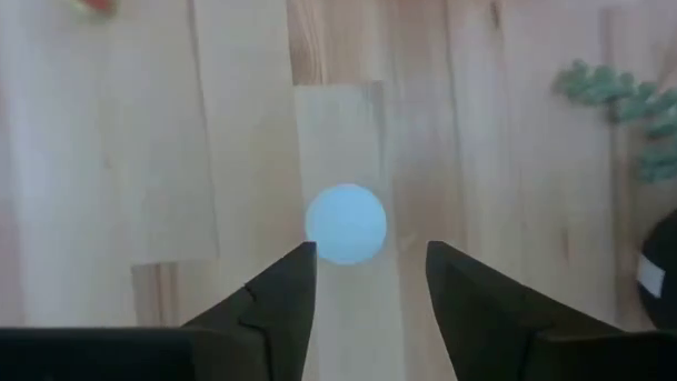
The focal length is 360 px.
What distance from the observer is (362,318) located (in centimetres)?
17.8

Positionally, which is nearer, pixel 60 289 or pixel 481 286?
pixel 481 286

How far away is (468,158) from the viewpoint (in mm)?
178

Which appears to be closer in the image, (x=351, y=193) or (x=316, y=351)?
(x=351, y=193)

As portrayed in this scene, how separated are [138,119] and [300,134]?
79 mm

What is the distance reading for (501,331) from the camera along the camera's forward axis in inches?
2.63

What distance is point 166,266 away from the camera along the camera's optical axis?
0.175 meters

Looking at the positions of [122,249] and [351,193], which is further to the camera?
[122,249]

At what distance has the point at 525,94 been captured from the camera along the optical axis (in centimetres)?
17.8

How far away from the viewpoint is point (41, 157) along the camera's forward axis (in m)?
0.173

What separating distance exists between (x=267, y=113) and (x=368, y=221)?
87 mm

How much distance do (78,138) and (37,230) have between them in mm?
49

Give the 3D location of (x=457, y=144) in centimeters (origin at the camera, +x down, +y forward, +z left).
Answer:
(-2.2, 17.8, -5.9)

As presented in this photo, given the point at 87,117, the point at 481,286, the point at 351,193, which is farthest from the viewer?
the point at 87,117

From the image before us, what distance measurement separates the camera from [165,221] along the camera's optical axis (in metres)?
0.175

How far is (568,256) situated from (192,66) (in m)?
0.208

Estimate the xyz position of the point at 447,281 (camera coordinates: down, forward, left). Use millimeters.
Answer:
(23, 90, -27)

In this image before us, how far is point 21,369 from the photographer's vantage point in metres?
0.037

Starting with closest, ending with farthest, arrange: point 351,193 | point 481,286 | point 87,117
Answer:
point 481,286, point 351,193, point 87,117

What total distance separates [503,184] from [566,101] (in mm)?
52

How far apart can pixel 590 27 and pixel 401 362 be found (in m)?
0.192

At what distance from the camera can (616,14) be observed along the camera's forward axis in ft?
0.586

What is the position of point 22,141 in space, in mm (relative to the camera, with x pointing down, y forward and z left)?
(-24, 173, 152)
